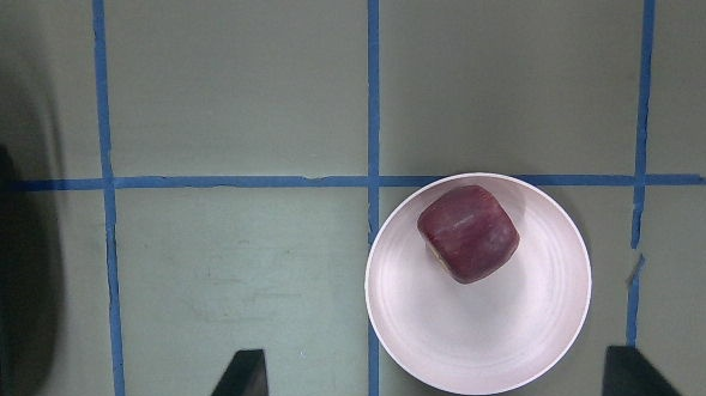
Would the hand remain short of the plate seen at 486,336 following a 80 centimetres forward move along its axis?

no

Compared with the jaws, is the plate seen at 486,336 on the left or the right? Use a full sentence.

To center on the plate seen at 486,336, the arm must translate right.

